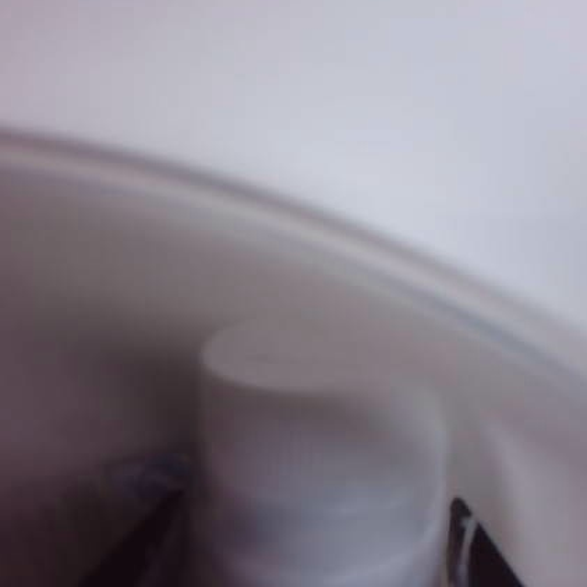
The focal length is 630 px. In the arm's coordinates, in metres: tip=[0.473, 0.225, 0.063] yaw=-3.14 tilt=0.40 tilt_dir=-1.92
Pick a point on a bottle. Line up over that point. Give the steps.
Bottle: pixel (321, 432)
Where the gripper would land: (315, 470)
Error right in the picture ≈ 0.001 m
Error up in the picture ≈ 0.005 m
Picture right, in the arm's axes = (cos(yaw), sin(yaw)) = (cos(-3.14), sin(-3.14)) = (-1.000, -0.002)
Picture up, in the arm's axes = (-sin(yaw), cos(yaw)) = (0.002, -1.000)
Move = error right · picture right + error up · picture up = 0.001 · (-1.000, -0.002) + 0.005 · (0.002, -1.000) = (-0.001, -0.005) m
New position = tip + move = (0.473, 0.225) + (-0.001, -0.005) = (0.472, 0.220) m
Length of the move = √((-0.001)² + (-0.005)²) = 0.005 m
Lined up before moving (within 0.02 m)? 0.005 < 0.02, so yes
